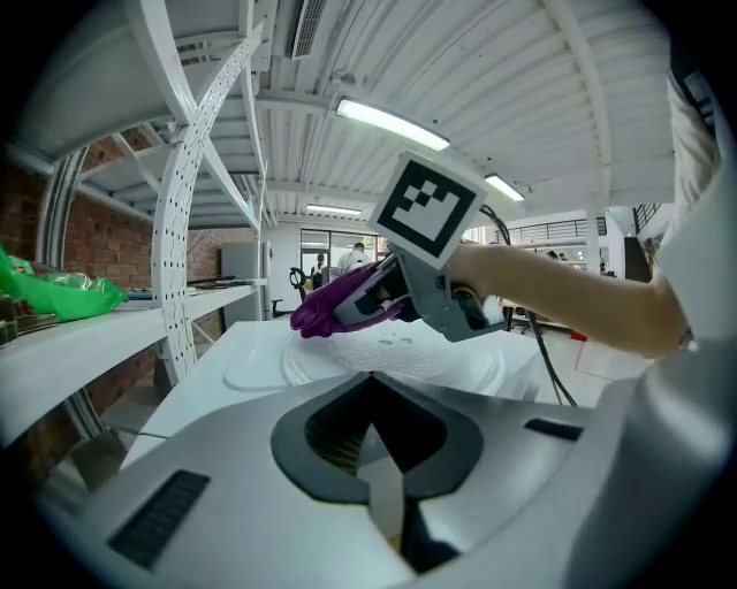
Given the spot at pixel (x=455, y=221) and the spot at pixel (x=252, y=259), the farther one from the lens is the spot at pixel (x=252, y=259).
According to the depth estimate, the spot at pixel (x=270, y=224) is 4.04 m from the camera.
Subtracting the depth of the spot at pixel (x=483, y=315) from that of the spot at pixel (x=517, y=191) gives 2.04 m.
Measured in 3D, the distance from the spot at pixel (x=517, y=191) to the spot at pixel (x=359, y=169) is 2.76 m.
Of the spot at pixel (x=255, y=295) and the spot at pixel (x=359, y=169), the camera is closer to the spot at pixel (x=255, y=295).
